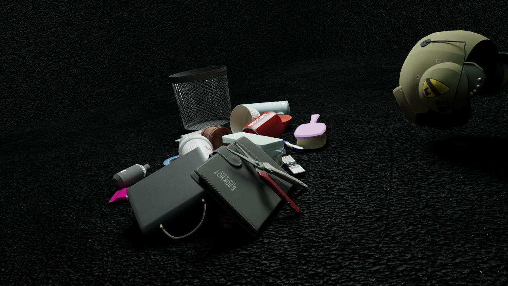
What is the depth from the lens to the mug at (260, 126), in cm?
111.4
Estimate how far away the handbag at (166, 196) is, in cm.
70.7
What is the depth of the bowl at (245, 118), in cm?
123.3
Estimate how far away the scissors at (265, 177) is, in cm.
73.5
